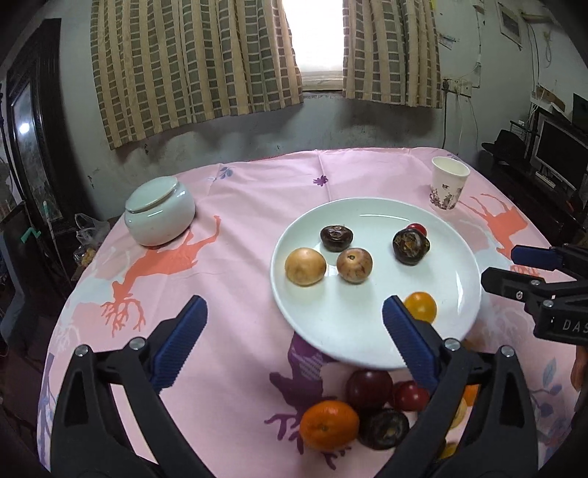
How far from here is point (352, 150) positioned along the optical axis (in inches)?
21.03

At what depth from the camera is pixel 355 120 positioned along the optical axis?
2.928ft

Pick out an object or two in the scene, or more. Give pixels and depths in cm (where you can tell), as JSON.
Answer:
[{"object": "dark brown round fruit", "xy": [384, 428]}, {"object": "ribbed orange mandarin", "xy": [329, 425], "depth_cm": 11.7}, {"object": "dark red plum-like fruit", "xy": [368, 388], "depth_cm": 13.8}]

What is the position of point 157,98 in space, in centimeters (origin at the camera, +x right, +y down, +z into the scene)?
(-57.8, -57.0, 70.5)

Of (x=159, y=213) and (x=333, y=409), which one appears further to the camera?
(x=159, y=213)

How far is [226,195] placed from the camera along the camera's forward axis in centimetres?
42.5

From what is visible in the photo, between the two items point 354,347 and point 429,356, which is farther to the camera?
point 354,347

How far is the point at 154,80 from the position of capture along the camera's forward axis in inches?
25.56

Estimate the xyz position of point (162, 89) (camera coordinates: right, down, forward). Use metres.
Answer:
(-0.558, -0.609, 0.692)

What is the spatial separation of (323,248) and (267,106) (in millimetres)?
681

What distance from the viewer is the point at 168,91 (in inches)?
27.69

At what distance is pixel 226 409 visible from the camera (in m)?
0.15

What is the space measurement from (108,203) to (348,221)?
134.6 centimetres

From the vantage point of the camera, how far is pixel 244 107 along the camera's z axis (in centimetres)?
67.5

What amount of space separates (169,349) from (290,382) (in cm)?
14.7

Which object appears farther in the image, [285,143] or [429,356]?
[285,143]

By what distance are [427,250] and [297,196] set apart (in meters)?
0.24

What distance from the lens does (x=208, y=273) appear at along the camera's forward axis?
28.4 centimetres
